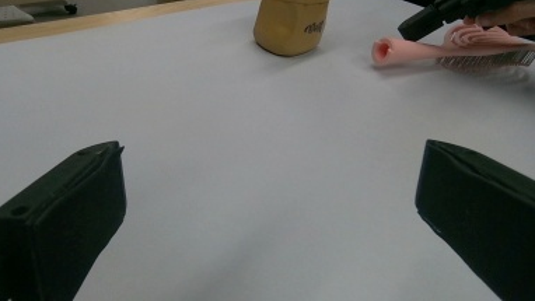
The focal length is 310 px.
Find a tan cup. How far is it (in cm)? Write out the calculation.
Location: (293, 9)
Edges: (261, 4), (323, 20)
Apparent size = sqrt((323 - 261)^2 + (20 - 4)^2) = 64 px
True size: about 7.1 cm
Depth = focal length * true size / apparent size = 310 * 7.1 / 64 = 34.4 cm
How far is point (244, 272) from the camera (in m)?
0.156
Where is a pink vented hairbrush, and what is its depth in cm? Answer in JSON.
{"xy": [476, 51], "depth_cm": 35.3}
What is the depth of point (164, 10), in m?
0.440
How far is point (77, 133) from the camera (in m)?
0.222
